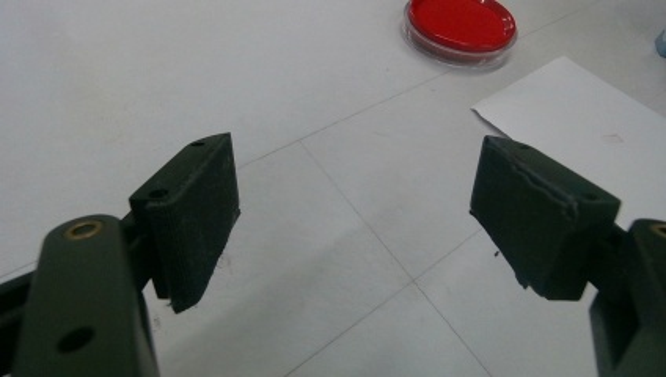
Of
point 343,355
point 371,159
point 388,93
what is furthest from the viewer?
point 388,93

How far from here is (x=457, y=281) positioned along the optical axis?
14.7cm

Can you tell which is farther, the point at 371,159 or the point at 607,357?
the point at 371,159

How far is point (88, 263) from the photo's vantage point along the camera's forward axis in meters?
0.06

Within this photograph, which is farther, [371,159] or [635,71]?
[635,71]

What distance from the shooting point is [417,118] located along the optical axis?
200 millimetres

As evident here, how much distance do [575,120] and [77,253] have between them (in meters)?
0.25

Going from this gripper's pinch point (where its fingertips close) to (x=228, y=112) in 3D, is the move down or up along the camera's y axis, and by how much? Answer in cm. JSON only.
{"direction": "up", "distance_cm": 3.8}

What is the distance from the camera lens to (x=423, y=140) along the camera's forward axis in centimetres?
19.1

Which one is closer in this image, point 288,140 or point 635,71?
point 288,140

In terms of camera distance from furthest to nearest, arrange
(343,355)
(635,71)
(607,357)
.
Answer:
(635,71) > (343,355) > (607,357)

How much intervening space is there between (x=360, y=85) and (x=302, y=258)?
4.66 inches

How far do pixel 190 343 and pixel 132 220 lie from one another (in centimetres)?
7.0

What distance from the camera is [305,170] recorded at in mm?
174

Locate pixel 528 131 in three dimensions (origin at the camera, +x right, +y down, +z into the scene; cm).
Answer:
(11.5, -3.4, 20.0)

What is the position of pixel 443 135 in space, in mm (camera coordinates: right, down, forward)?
(63, -30, 194)

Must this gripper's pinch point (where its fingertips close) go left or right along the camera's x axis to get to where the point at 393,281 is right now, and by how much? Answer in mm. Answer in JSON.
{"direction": "right", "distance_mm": 21}

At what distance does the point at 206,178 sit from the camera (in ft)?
0.29

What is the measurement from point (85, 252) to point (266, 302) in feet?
0.27

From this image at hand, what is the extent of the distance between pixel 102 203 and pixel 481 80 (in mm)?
228

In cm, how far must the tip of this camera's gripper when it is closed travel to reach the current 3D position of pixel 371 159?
7.6

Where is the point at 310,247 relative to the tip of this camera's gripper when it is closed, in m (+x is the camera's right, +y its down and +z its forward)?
(-0.015, 0.031, 0.043)

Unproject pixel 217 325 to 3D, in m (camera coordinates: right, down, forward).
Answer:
(-0.044, 0.053, 0.130)

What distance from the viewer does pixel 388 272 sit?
0.483ft

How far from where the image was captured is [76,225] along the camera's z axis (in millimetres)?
73

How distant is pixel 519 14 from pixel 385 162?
0.20 meters

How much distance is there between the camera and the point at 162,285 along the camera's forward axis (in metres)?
0.08
